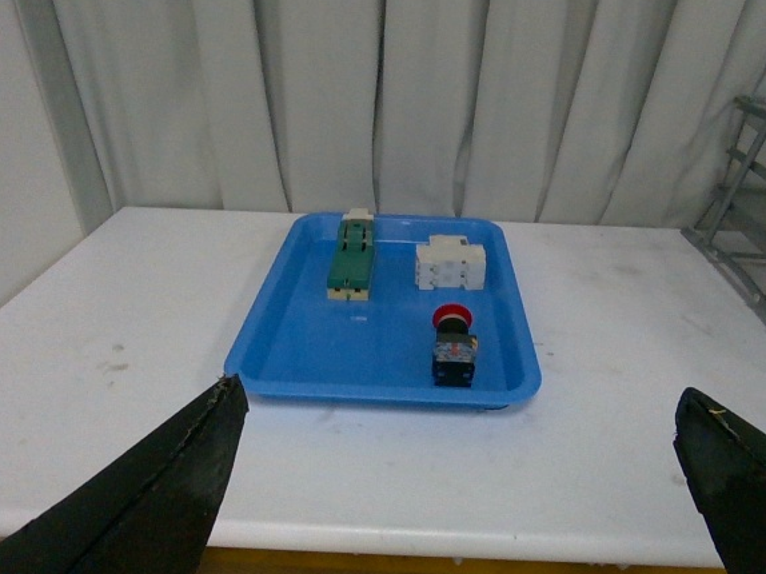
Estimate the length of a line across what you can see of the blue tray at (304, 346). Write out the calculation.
Physical size: about 26.2 cm
Edges: (254, 303), (524, 315)
Apparent size = sqrt((524 - 254)^2 + (315 - 303)^2) = 270 px
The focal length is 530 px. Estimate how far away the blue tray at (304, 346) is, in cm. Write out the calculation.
Distance = focal length * physical size / apparent size = 530 * 26.2 / 270 = 51.4 cm
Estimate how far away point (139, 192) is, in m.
0.73
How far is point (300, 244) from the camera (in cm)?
64.3
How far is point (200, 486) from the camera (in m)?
0.08
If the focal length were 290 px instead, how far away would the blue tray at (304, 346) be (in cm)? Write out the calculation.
Distance = focal length * physical size / apparent size = 290 * 26.2 / 270 = 28.1 cm
